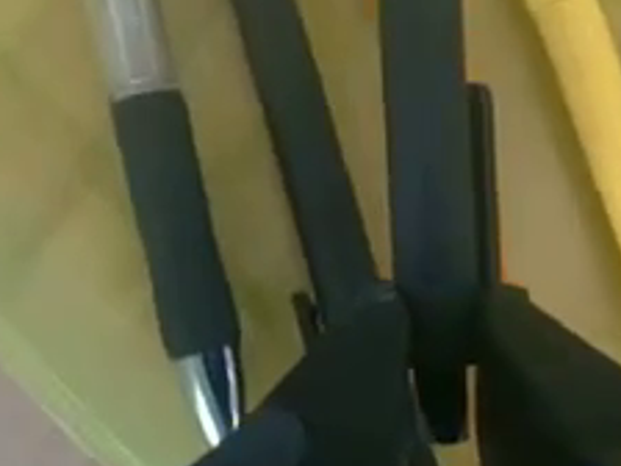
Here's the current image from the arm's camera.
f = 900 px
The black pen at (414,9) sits 9.8 centimeters from the camera.
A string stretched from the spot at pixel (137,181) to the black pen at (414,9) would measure 4.9 centimeters.
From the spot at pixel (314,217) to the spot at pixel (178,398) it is 3.2 centimeters.
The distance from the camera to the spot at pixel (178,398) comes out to 13.0 centimeters.
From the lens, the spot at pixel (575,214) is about 14.3 centimeters away.
